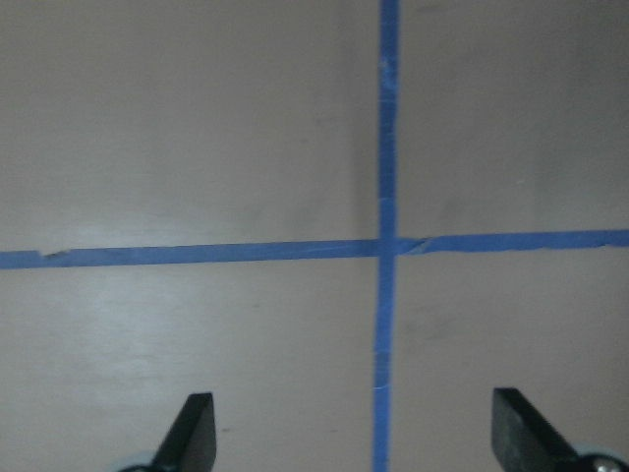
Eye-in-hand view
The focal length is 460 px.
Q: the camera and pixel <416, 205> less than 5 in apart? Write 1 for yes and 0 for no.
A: 0
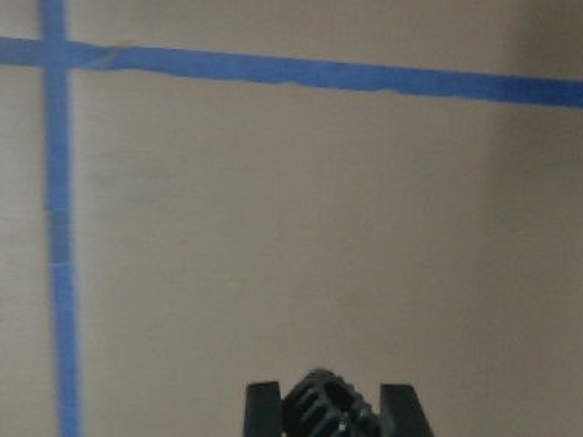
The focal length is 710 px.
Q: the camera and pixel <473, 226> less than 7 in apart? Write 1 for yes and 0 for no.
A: 0
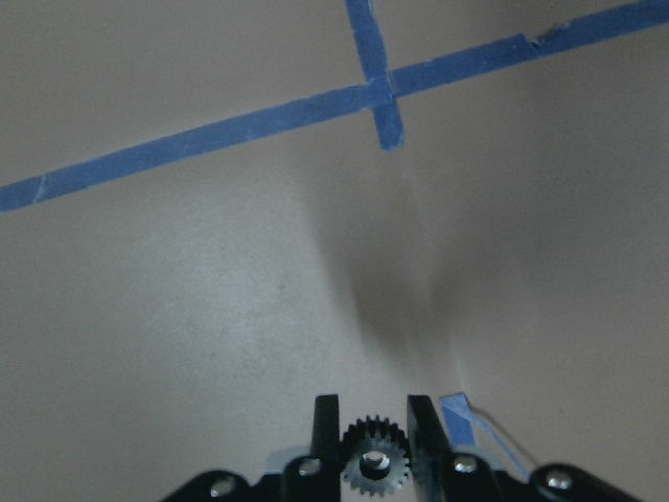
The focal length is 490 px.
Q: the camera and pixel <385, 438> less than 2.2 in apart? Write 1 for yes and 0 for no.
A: 0
